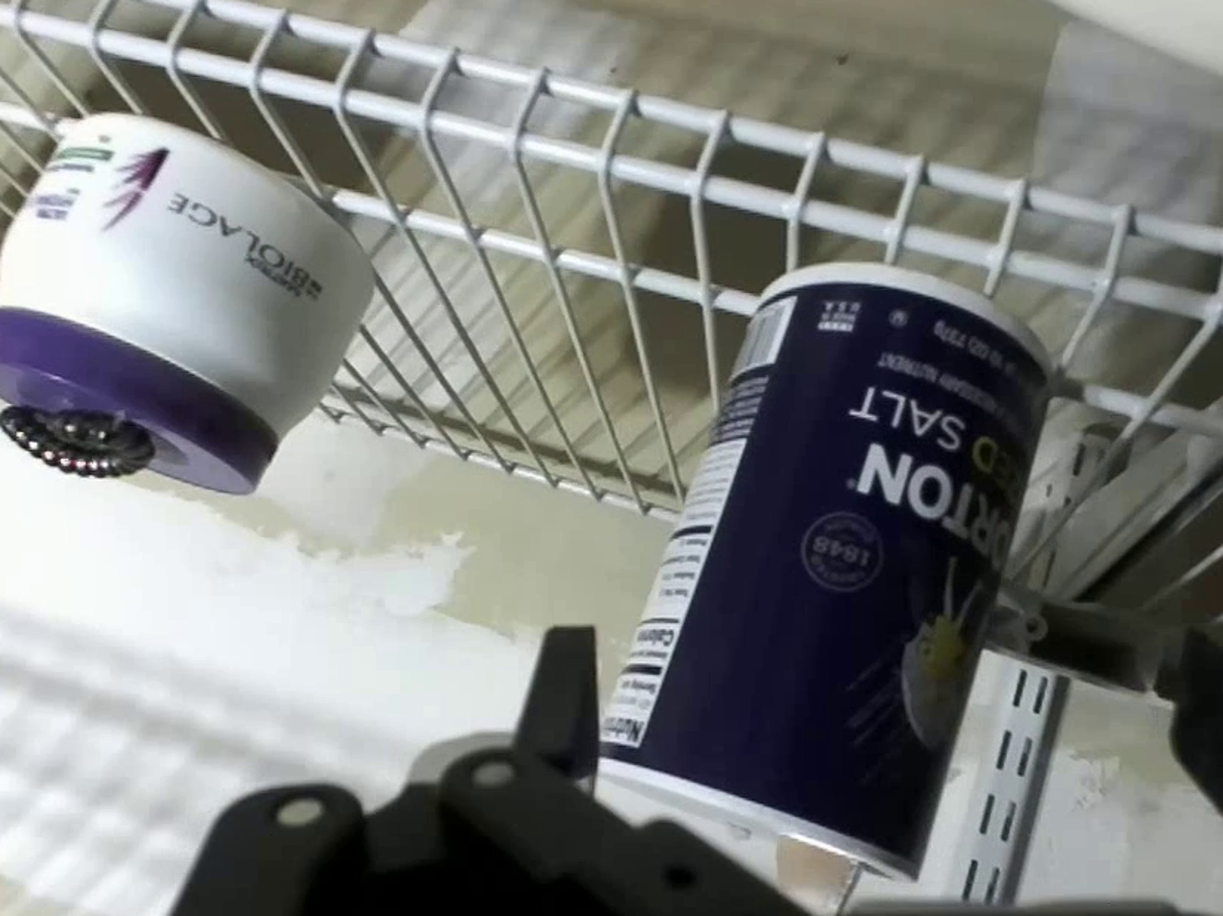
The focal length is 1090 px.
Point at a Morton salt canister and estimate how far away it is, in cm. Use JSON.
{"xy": [832, 577], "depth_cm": 24.3}
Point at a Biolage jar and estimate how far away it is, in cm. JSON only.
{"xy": [179, 271], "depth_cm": 30.6}
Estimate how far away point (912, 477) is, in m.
0.250
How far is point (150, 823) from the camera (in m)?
0.564
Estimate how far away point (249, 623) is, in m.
0.591
